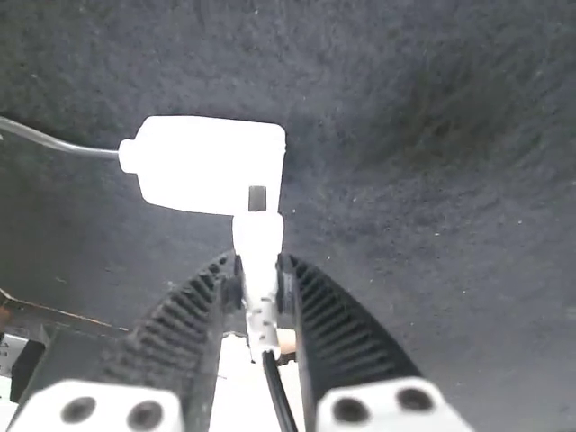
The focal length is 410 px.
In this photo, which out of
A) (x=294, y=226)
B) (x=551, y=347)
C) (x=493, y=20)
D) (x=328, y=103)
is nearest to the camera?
(x=493, y=20)

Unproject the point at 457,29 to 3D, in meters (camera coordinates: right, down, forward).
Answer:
(0.048, -0.050, 0.113)

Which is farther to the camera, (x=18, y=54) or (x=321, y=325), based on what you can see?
(x=18, y=54)

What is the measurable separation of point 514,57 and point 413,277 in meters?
0.108

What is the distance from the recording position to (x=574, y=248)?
0.557ft

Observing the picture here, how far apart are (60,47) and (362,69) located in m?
0.093

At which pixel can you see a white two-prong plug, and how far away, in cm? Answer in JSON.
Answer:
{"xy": [258, 237], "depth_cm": 12.2}

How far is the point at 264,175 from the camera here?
134 millimetres

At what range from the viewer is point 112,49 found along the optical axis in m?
0.126

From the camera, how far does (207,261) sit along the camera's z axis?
199mm

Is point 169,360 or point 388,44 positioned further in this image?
point 388,44

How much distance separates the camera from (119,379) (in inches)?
3.19

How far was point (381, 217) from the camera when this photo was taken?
0.167 m

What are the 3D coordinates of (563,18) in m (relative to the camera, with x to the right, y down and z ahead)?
(0.075, -0.051, 0.108)

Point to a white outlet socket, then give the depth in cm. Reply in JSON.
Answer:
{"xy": [211, 166], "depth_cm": 13.4}

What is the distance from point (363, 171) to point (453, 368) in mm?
170

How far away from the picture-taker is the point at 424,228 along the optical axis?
0.169 meters

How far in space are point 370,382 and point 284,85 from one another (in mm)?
89

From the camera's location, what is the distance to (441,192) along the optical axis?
15.5 cm
